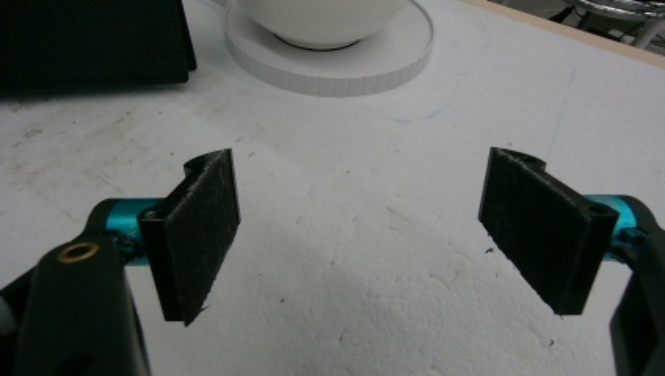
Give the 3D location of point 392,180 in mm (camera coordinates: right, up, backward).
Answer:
(33, 4, -188)

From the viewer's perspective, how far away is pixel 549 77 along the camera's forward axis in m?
0.261

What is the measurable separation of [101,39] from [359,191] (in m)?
0.174

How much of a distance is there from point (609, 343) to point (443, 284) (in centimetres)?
7.0

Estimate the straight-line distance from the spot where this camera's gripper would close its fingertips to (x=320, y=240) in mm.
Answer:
56

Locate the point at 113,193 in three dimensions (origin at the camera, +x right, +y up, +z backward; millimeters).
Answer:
(-111, -3, -173)

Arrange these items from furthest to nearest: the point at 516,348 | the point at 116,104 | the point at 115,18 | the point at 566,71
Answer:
the point at 566,71, the point at 116,104, the point at 115,18, the point at 516,348

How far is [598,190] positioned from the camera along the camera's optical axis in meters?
0.193

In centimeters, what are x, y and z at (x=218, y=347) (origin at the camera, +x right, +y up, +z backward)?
(-4.4, -6.2, -13.2)

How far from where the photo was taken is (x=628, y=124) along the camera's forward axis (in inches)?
9.10

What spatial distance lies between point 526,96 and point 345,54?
0.436 ft

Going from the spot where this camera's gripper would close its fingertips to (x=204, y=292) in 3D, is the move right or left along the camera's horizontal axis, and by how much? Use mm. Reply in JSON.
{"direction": "left", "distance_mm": 40}

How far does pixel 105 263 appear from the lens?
0.201ft

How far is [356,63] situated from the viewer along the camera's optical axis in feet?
0.771

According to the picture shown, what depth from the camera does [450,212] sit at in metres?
0.178

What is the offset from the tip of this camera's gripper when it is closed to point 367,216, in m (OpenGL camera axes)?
(0.009, -0.008, -0.061)

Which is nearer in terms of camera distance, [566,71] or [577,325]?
[577,325]

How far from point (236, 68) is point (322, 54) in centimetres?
6.3

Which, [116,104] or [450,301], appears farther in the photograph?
[116,104]

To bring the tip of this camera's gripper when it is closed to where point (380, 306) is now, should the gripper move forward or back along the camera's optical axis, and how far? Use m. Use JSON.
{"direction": "forward", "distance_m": 0.033}

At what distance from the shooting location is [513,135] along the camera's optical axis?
217 millimetres

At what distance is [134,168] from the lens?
0.603 ft

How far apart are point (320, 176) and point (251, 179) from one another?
0.037 meters

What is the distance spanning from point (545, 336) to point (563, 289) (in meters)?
0.083

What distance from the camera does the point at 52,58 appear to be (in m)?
0.197

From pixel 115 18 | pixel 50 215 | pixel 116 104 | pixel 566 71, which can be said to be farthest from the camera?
pixel 566 71
